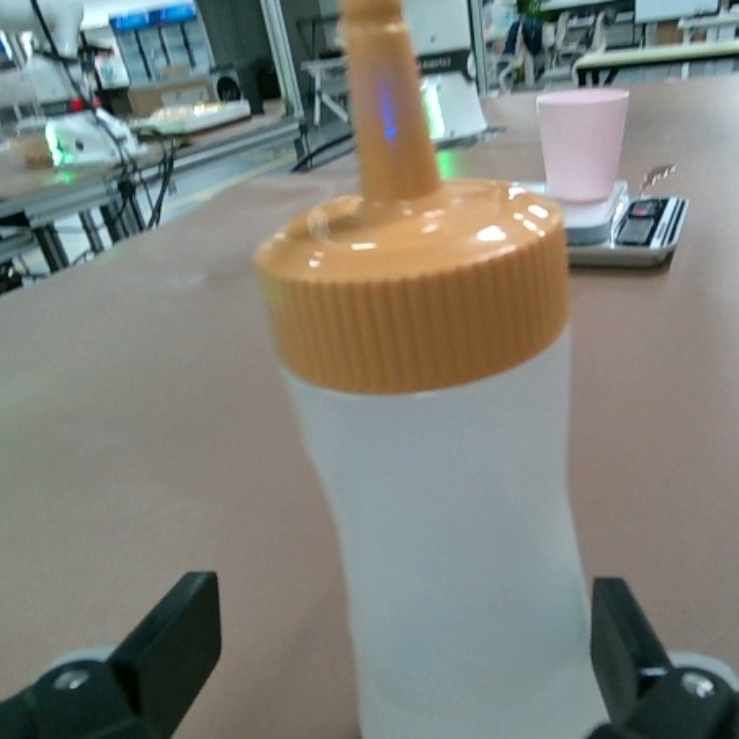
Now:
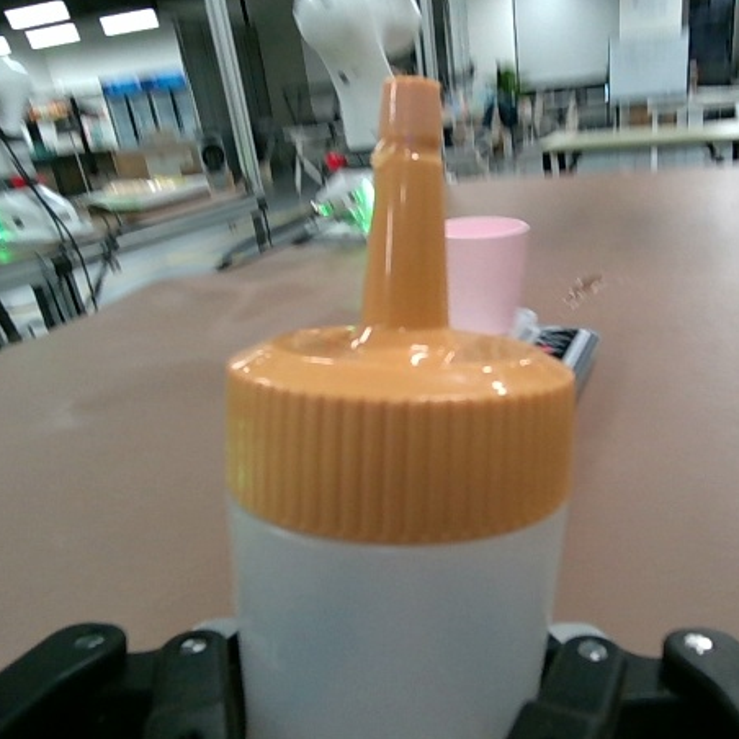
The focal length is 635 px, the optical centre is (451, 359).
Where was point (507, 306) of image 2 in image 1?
[610, 169]
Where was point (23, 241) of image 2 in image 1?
[85, 164]
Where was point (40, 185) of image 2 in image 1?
[96, 109]
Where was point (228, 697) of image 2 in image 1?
on the gripper
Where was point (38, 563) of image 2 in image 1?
[239, 374]
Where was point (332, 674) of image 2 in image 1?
moved
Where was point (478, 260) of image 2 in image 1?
[588, 123]
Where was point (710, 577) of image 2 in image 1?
out of view
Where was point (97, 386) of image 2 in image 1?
[223, 262]
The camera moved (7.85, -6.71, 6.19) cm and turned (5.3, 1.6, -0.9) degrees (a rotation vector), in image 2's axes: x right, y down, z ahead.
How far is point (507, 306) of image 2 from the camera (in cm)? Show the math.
In image 1: (610, 169)
Lens distortion: small
Corrected for the turn = (610, 169) rotated by (-5.3, -1.6, 0.9) degrees = (590, 235)
Disparity in x = 590 - 507 = 83 px
Pixels from centre = 590 - 451 = 139 px
Depth = (focal length * move right - pixels from centre * move ahead) / disparity = (635 * 7.85 - 139 * 6.19) / 83 = (4984.75 - 860.41) / 83 = 4124.34 / 83 = 49.7 cm
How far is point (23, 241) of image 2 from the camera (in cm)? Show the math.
In image 1: (85, 164)
Lens distortion: small
Corrected for the turn = (85, 164) rotated by (-5.3, -1.6, 0.9) degrees = (73, 218)
Disparity in x = 73 - 23 = 50 px
Pixels from centre = 73 - 451 = -378 px
Depth = (focal length * move right - pixels from centre * move ahead) / disparity = (635 * 7.85 - (-378) * 6.19) / 50 = (4984.75 - (-2339.82)) / 50 = 7324.57 / 50 = 146.5 cm
